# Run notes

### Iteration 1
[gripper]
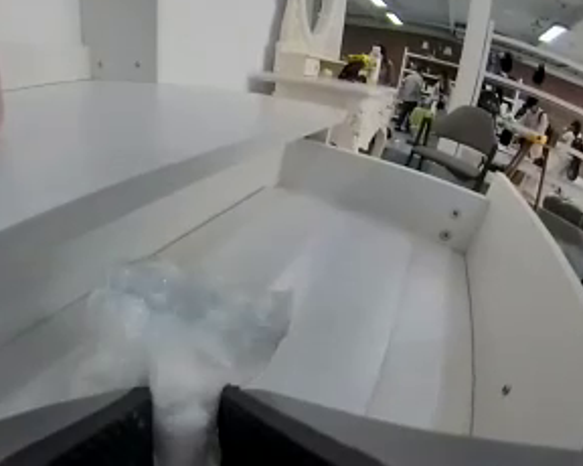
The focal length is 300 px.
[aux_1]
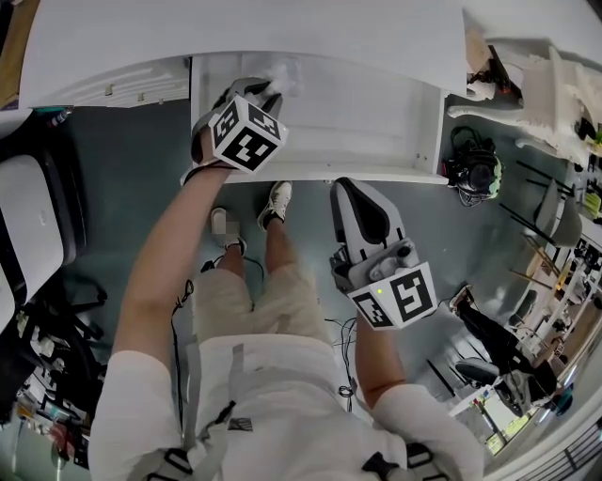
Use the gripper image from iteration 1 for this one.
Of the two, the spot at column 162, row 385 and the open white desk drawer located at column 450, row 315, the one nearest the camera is the spot at column 162, row 385.

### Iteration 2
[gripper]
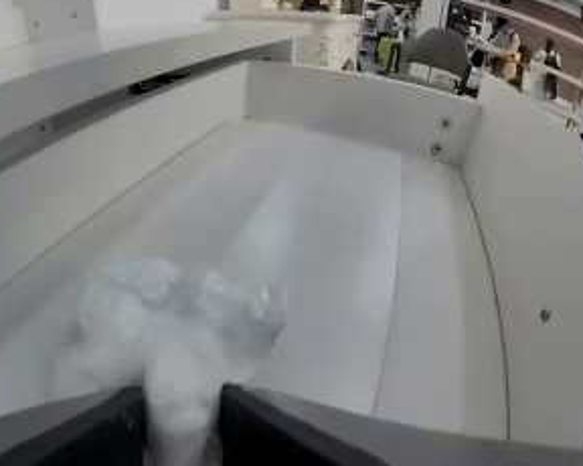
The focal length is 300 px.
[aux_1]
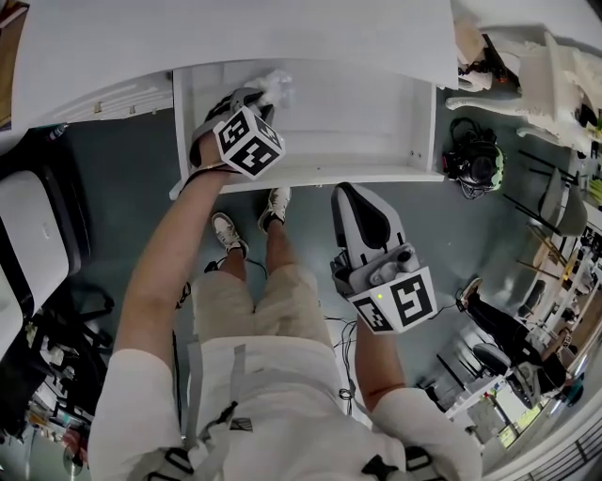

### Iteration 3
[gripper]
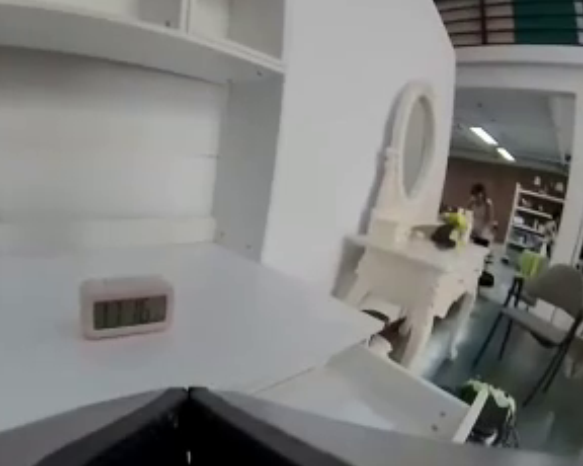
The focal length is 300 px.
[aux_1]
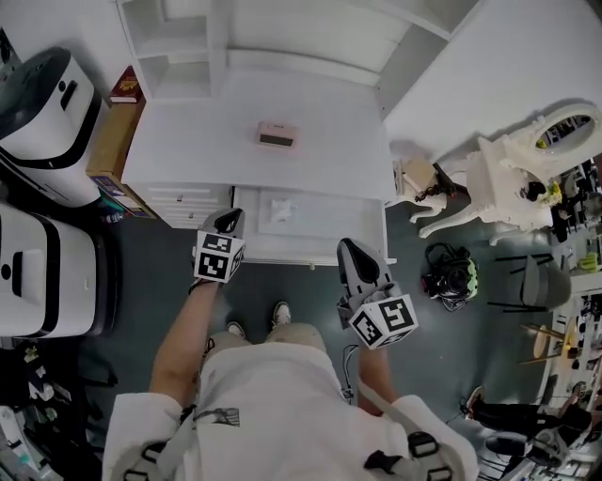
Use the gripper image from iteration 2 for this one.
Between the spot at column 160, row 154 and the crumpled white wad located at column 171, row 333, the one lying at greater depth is the spot at column 160, row 154.
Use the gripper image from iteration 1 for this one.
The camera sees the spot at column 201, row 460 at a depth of 9 centimeters.
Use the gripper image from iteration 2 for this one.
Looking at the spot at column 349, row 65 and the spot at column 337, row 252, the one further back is the spot at column 349, row 65.
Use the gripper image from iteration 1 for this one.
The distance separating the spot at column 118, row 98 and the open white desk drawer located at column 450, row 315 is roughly 44 centimeters.
